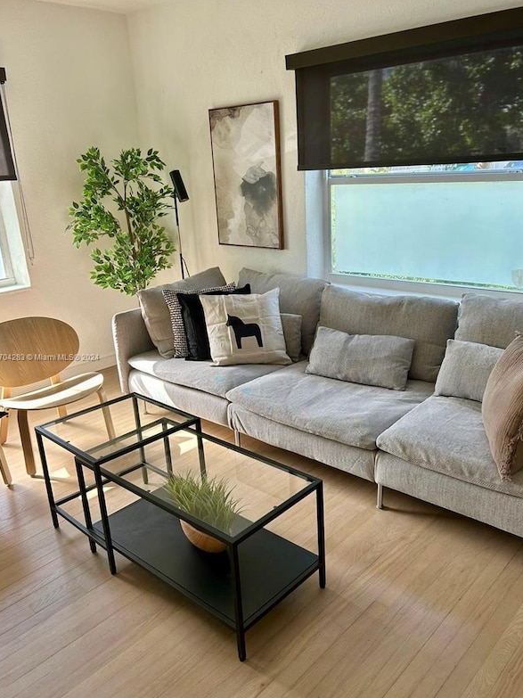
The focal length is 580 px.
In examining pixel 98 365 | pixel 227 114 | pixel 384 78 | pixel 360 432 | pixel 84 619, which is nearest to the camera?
pixel 84 619

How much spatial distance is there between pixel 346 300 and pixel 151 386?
1268 mm

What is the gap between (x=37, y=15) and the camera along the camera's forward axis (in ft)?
12.5

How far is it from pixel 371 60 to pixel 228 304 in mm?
1511

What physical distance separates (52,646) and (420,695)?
1.20m

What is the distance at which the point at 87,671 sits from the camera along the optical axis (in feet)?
5.99

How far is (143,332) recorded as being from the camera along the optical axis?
12.1 feet

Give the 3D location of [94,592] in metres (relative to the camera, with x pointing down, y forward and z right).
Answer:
(0.92, 2.17, -0.63)

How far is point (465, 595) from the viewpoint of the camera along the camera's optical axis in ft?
6.66

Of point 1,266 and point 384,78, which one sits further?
point 1,266

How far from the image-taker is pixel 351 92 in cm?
321

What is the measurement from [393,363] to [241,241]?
1.62 metres

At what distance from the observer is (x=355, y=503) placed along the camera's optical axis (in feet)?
8.59

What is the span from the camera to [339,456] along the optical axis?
8.58ft

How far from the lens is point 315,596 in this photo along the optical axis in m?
2.08

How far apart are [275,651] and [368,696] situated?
328 mm

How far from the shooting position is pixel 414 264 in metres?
3.38

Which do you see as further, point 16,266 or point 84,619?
point 16,266

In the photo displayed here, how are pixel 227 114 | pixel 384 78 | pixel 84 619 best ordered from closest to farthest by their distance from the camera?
1. pixel 84 619
2. pixel 384 78
3. pixel 227 114

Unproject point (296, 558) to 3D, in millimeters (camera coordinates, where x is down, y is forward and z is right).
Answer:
(767, 2100, 127)

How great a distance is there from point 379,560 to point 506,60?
227 centimetres

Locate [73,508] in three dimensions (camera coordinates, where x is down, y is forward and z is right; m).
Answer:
(0.74, 2.68, -0.87)
